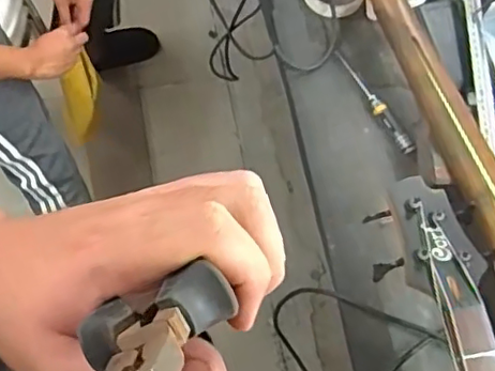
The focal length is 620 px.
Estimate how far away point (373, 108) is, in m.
0.807
